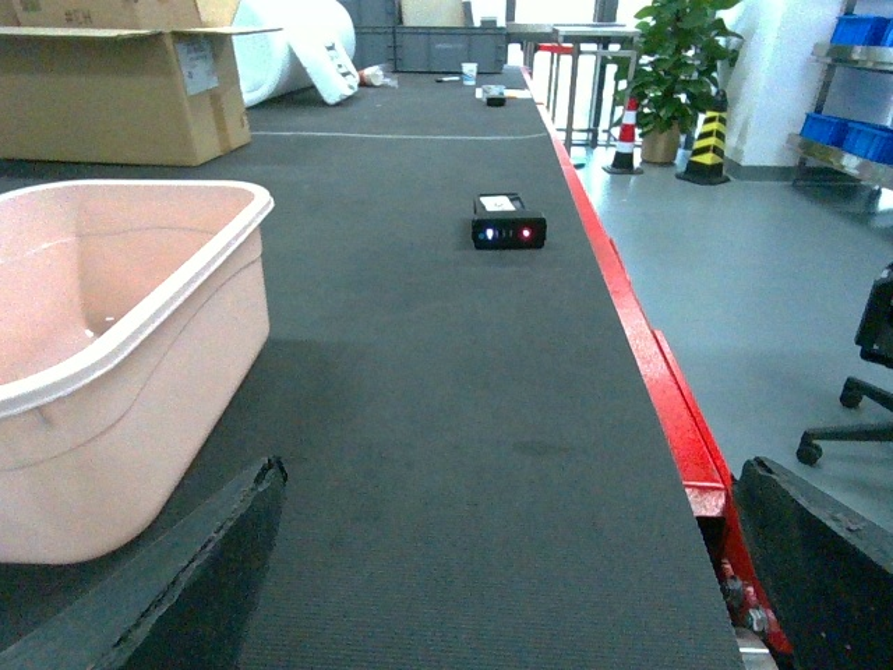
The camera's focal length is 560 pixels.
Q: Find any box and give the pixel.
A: (126,348)
